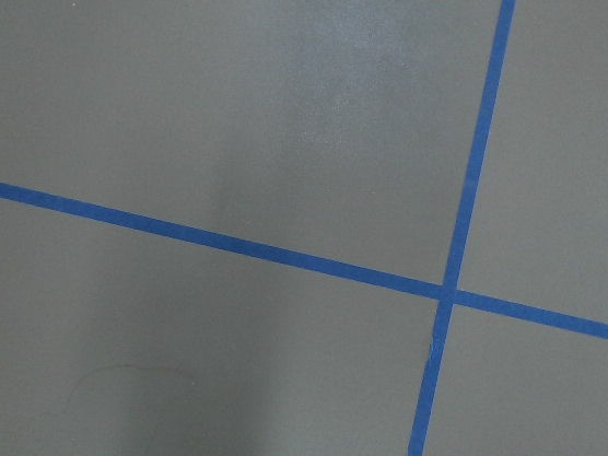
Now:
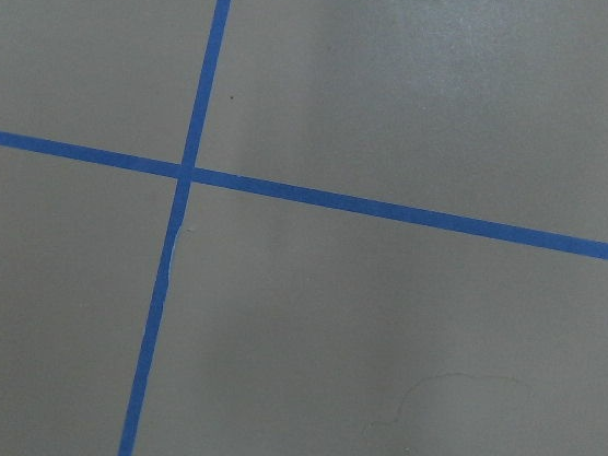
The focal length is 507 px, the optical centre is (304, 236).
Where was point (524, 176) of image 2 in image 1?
[204, 182]
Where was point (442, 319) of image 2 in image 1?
[118, 313]
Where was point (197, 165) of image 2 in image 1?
out of view
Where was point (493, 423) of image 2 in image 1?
[159, 413]
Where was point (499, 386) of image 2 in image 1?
[167, 378]
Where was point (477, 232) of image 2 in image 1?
[158, 231]
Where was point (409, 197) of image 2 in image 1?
[97, 195]
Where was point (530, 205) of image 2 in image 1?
[208, 208]
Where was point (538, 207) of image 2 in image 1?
[215, 210]
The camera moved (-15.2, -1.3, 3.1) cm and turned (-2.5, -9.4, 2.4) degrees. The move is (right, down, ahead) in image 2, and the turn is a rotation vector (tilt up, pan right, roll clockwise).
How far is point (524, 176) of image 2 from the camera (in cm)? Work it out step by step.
Same point in image 1: (204, 182)
Lens distortion: small
Without the rotation = (204, 182) rotated by (2.5, 9.4, -2.4) degrees = (286, 163)
Parallax in x = 286 - 524 = -238 px
Pixels from centre = 286 - 304 = -18 px
Depth = (focal length * move right - pixels from centre * move ahead) / parallax = (507 * (-15.2) - (-18) * 3.1) / (-238) = (-7706.4 - (-55.8)) / (-238) = -7650.6 / (-238) = 32.1 cm
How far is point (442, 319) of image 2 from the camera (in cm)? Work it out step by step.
Same point in image 1: (118, 313)
Lens distortion: small
Without the rotation = (118, 313) rotated by (2.5, 9.4, -2.4) degrees = (211, 293)
Parallax in x = 211 - 442 = -231 px
Pixels from centre = 211 - 304 = -93 px
Depth = (focal length * move right - pixels from centre * move ahead) / parallax = (507 * (-15.2) - (-93) * 3.1) / (-231) = (-7706.4 - (-288.3)) / (-231) = -7418.1 / (-231) = 32.1 cm
